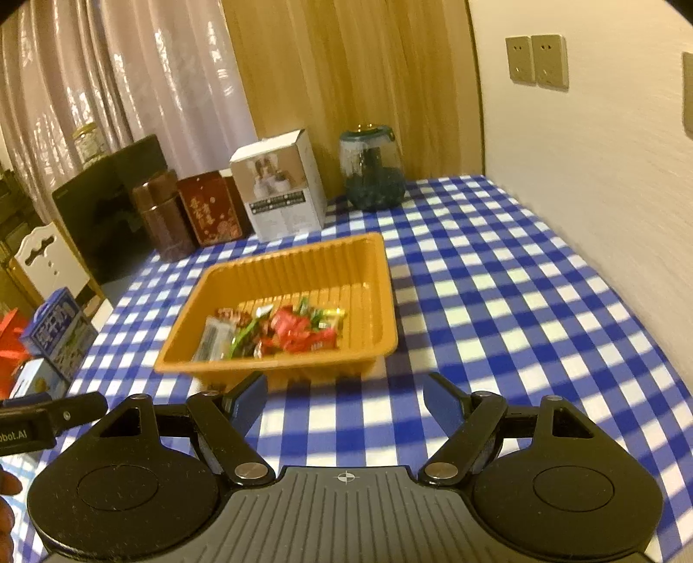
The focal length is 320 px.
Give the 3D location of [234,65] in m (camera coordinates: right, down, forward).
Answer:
(-0.503, -1.056, 1.118)

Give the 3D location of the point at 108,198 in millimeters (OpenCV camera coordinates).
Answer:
(-685, -291, 719)

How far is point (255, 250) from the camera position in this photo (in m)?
0.619

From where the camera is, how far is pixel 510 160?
57.2 cm

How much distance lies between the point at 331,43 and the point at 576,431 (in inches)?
28.20

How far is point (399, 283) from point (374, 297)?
2.31 inches

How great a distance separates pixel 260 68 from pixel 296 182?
28.1 centimetres

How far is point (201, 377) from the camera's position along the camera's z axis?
13.81 inches

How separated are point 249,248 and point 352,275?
280 mm

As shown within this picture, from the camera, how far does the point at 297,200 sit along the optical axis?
22.87 inches

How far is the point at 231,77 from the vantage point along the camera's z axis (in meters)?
1.158

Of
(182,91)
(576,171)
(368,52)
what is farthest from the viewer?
(182,91)

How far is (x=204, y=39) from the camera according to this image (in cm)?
102.6

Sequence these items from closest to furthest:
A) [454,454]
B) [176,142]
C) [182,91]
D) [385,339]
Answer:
[454,454] < [385,339] < [182,91] < [176,142]

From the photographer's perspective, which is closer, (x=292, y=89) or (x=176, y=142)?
(x=292, y=89)

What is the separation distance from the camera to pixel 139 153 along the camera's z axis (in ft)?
2.556

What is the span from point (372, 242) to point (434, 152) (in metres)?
0.400

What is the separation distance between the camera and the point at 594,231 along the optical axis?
36.7 cm

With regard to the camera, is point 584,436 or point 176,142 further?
point 176,142

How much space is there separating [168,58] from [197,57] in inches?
5.74

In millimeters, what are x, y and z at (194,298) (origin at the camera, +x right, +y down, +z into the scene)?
(-211, -1, 417)

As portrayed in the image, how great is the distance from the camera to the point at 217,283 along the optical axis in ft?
1.546

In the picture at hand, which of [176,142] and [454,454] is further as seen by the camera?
[176,142]
